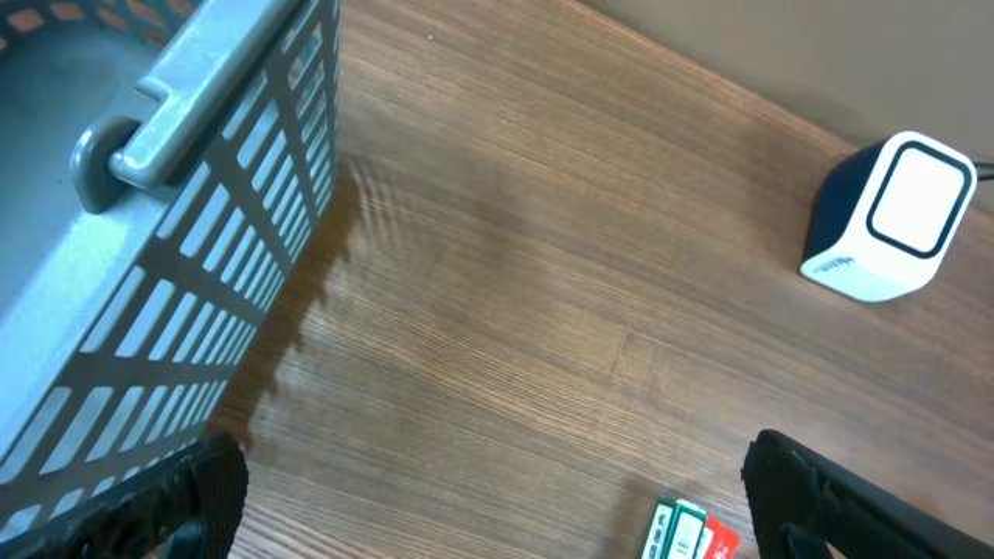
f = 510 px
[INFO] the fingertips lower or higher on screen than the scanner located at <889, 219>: lower
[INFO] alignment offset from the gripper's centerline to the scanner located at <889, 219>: right: 32 centimetres, then down: 6 centimetres
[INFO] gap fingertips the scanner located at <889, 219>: 45 centimetres
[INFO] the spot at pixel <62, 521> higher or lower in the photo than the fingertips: lower
